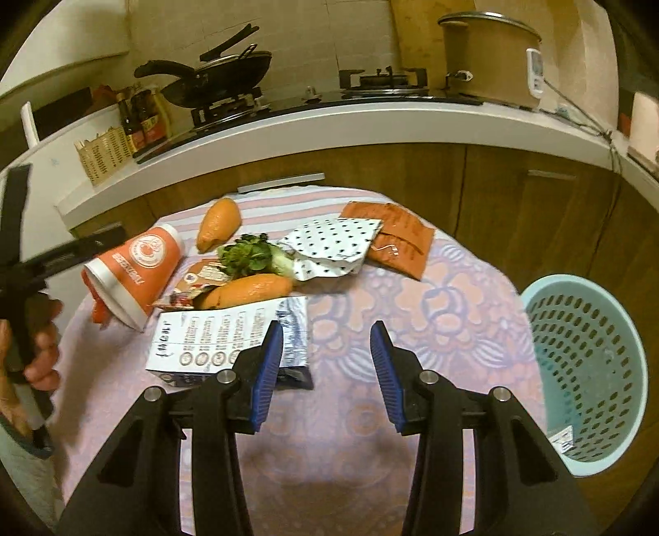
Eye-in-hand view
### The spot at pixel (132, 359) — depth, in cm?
19.0 cm

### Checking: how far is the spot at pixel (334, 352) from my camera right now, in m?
0.177 m

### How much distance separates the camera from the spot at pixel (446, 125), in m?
0.288 m

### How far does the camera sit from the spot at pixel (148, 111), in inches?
24.9 in

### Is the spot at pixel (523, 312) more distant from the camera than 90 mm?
yes

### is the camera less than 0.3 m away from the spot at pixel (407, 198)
no

